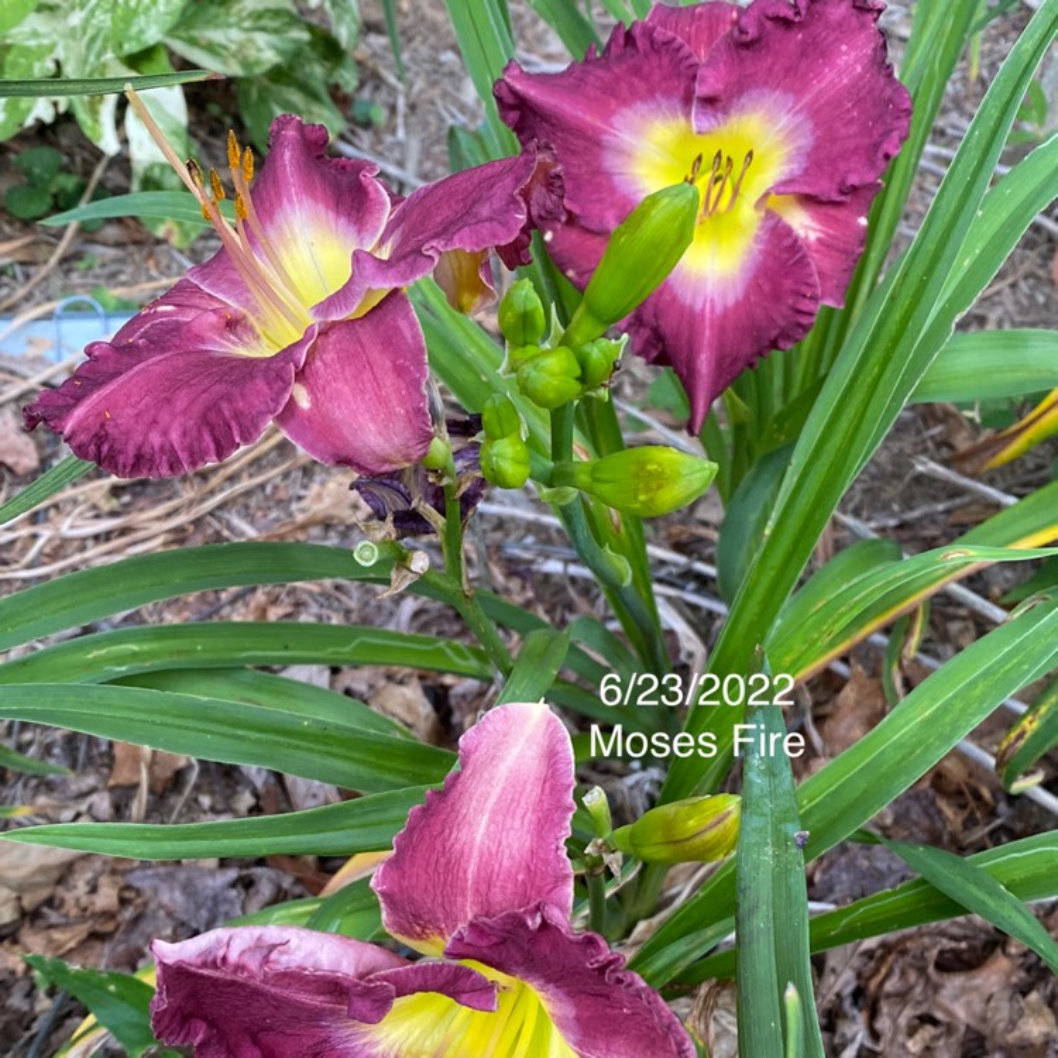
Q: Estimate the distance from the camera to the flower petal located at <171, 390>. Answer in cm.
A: 40.2
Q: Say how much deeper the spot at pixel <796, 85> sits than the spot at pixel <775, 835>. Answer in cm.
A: 7.9
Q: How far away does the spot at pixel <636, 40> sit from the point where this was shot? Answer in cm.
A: 48.1
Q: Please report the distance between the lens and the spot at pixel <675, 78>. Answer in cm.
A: 48.6
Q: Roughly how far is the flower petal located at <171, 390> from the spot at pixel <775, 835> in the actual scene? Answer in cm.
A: 18.9
